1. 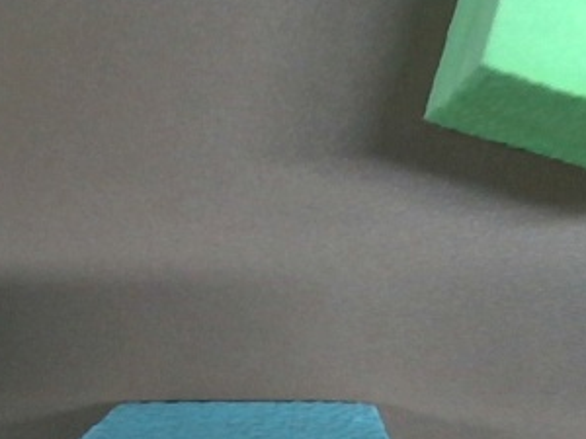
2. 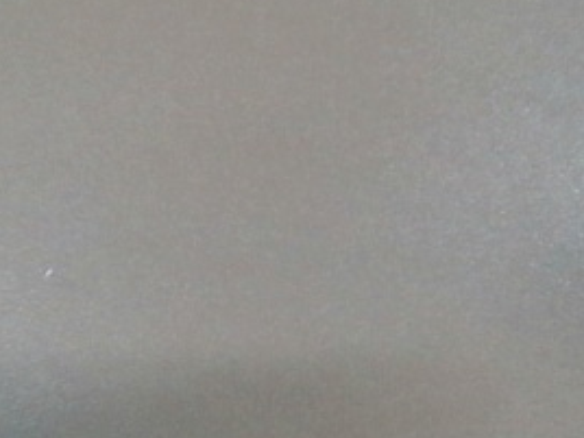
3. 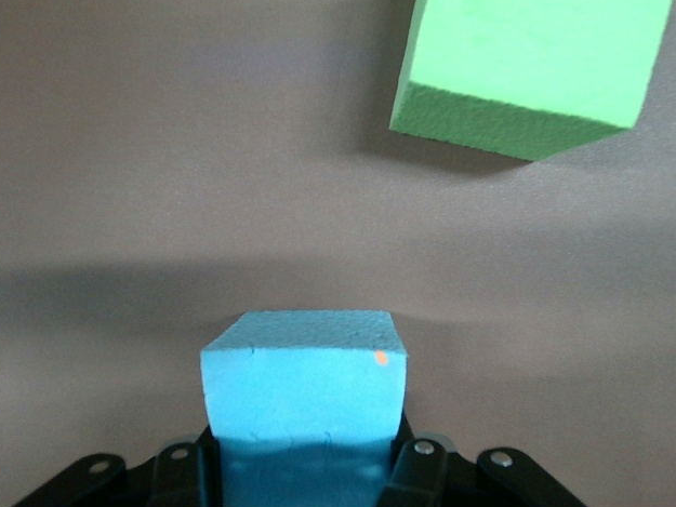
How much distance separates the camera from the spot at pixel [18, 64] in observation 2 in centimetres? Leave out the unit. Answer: 20.3
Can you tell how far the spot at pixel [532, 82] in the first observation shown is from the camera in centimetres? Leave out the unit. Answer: 11.7
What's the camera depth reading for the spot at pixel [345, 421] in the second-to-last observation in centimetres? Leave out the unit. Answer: 18.6
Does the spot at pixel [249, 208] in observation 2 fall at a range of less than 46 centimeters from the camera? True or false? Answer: True
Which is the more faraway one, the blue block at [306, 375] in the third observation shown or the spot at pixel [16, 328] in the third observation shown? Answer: spot at pixel [16, 328] in the third observation shown
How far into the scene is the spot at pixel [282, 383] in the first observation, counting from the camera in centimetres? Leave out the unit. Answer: 17.5
